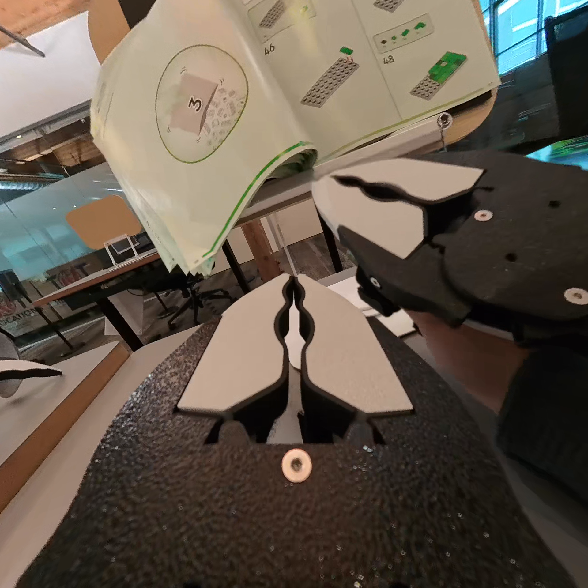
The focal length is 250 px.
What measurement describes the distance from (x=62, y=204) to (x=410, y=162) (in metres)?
4.608

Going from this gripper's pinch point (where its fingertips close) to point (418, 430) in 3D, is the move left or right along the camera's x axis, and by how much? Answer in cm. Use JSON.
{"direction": "right", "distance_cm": 3.0}

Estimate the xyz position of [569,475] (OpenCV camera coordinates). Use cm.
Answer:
(11.7, 7.7, 10.5)

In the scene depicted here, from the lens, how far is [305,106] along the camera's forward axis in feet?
0.710

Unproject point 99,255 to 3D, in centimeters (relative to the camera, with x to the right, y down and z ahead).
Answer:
(-284.1, -56.1, 360.1)

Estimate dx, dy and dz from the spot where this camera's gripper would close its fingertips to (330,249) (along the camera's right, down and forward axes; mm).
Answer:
(218, -259, 1328)

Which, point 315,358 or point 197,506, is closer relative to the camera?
point 197,506

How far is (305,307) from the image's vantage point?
0.101 m

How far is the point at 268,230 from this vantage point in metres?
3.595

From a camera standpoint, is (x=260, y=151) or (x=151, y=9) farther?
(x=151, y=9)

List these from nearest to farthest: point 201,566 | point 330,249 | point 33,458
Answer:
point 201,566 → point 33,458 → point 330,249

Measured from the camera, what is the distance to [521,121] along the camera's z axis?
2.544 metres

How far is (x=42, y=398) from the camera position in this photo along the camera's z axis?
1.092 ft

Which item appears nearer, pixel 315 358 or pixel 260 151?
pixel 315 358

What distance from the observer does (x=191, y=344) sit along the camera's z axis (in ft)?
0.271

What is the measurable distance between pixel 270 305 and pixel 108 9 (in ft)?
1.045

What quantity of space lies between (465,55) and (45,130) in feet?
14.816

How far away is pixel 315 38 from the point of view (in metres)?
0.215

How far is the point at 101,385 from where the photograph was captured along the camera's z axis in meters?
0.362

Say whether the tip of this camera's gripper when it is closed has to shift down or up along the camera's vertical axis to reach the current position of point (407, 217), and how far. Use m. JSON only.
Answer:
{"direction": "up", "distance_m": 0.027}

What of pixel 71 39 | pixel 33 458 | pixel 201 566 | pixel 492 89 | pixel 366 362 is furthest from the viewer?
pixel 71 39

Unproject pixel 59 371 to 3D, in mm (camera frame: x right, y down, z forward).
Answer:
(-363, 120, 381)

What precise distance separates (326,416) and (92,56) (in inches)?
169.38

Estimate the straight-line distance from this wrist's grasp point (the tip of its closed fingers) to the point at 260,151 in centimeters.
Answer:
9.1

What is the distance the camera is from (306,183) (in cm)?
21.9

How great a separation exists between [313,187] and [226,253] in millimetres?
1744

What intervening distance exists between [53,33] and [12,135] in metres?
1.216
